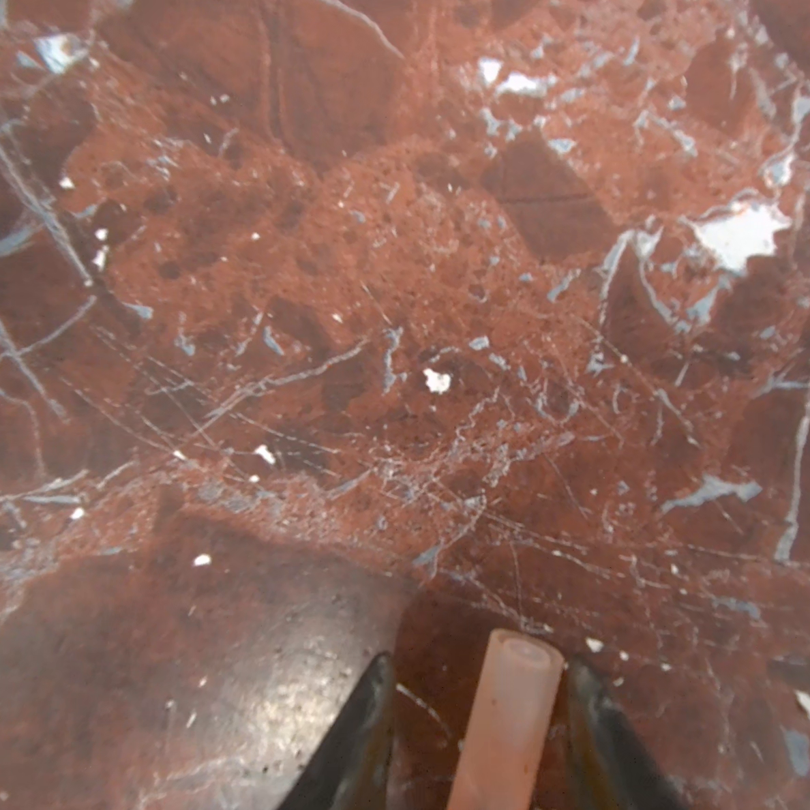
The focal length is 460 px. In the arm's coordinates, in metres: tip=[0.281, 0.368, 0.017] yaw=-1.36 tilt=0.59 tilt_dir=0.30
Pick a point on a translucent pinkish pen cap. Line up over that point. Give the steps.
Translucent pinkish pen cap: at (508, 723)
Going straight down, the gripper lands at: (470, 663)
Gap right in the picture ≈ 0.008 m
Gap up in the picture ≈ -0.008 m
Picture right, in the arm's axes = (cos(yaw), sin(yaw)) = (cos(-1.36), sin(-1.36)) = (0.209, -0.978)
Picture up, in the arm's axes = (-sin(yaw), cos(yaw)) = (0.978, 0.209)
Move = gap right × picture right + gap up × picture up = 0.008 × (0.209, -0.978) + (-0.008) × (0.978, 0.209) = (-0.006, -0.009) m
Goal = tip + move = (0.281, 0.368) + (-0.006, -0.009) = (0.275, 0.359) m
Distance to move = √((-0.006)² + (-0.009)²) = 0.011 m
Lined up before moving (within 0.02 m)? 0.011 < 0.02, so yes
